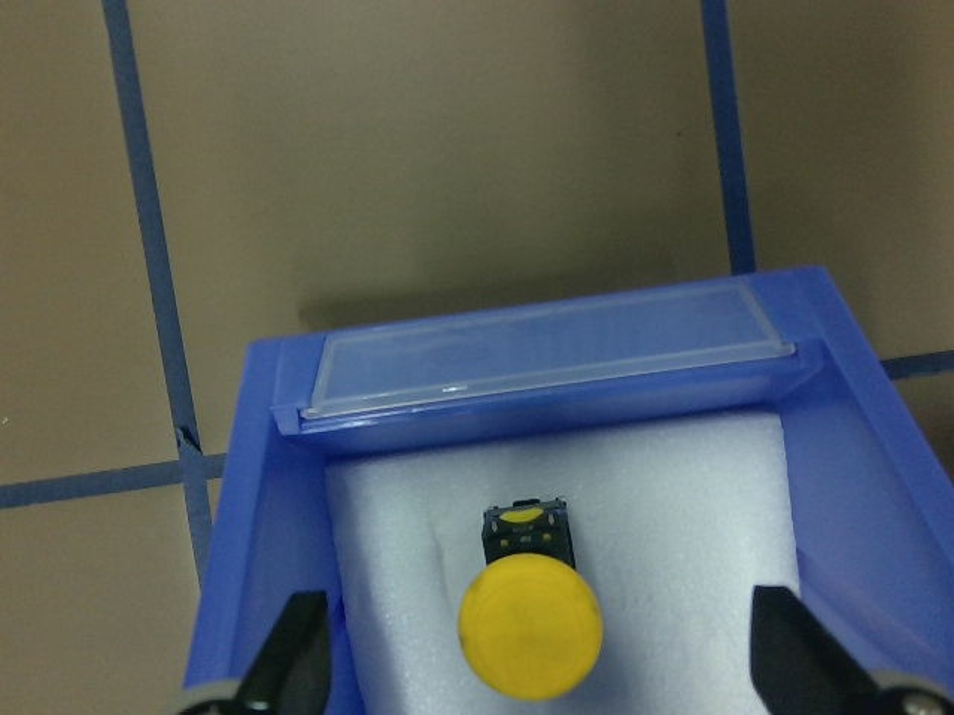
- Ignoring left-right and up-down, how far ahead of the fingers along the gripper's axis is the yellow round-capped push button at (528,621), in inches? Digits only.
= 0.7
